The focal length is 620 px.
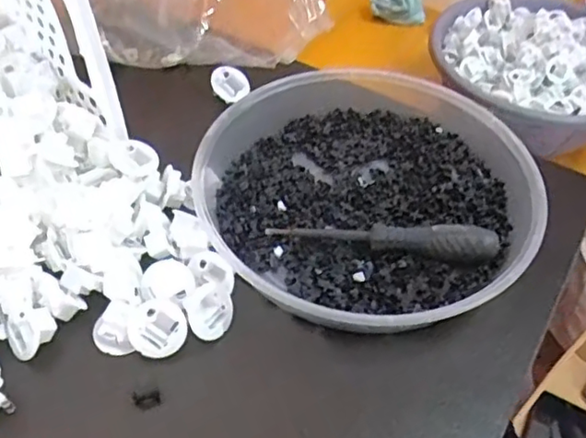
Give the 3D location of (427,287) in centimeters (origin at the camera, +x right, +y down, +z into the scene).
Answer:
(8.4, 4.3, 38.9)

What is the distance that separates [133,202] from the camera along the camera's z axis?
0.417 m

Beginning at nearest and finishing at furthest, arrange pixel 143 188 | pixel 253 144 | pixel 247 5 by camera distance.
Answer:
1. pixel 143 188
2. pixel 253 144
3. pixel 247 5

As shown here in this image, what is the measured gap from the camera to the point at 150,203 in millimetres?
418

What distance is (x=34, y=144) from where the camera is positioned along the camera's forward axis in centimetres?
40.3

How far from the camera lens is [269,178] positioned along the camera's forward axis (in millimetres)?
455

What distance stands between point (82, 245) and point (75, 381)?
0.083 metres

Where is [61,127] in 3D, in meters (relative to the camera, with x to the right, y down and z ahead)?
(-0.157, -0.062, 0.422)

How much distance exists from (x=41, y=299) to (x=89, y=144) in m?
0.116

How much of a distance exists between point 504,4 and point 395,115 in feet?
1.763

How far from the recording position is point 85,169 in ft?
1.424

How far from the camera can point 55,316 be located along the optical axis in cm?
37.3

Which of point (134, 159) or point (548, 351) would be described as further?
point (548, 351)

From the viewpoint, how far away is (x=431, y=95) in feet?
1.587

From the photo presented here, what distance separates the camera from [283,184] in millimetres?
454

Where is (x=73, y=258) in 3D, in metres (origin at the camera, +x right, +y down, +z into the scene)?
(-0.136, 0.024, 0.386)

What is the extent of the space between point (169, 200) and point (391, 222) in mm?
154

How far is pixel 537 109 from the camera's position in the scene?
770mm

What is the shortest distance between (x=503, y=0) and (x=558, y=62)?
6.13 inches

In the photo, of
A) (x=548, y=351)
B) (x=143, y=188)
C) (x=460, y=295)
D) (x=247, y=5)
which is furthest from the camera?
(x=548, y=351)

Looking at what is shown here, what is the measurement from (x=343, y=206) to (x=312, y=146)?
67mm

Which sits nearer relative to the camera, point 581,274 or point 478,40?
point 478,40

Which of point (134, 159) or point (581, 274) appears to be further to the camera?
point (581, 274)
